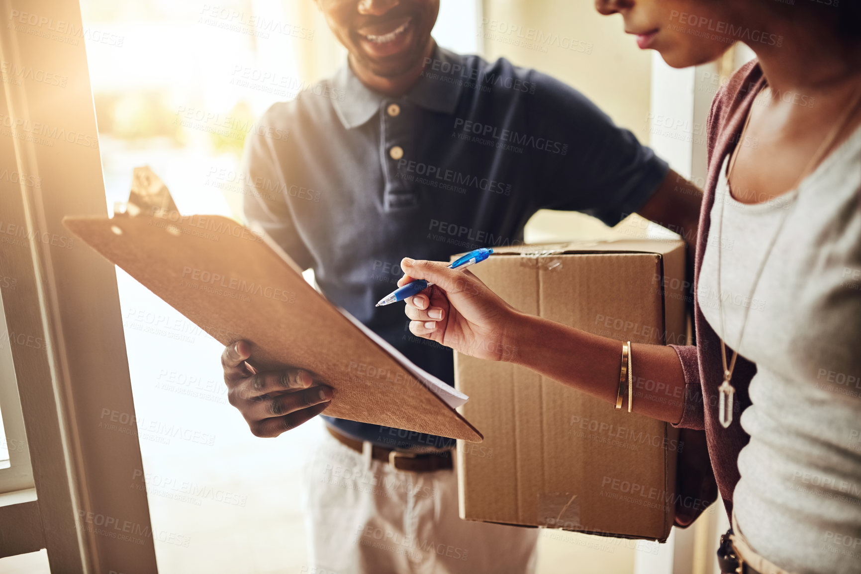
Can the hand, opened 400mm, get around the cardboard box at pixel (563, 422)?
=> yes
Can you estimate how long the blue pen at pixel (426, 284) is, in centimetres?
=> 12.6cm
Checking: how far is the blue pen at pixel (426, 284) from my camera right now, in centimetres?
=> 67.4cm
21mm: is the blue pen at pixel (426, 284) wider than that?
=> no
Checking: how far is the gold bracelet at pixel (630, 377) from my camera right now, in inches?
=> 25.6in
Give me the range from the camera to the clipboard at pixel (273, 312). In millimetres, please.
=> 563mm
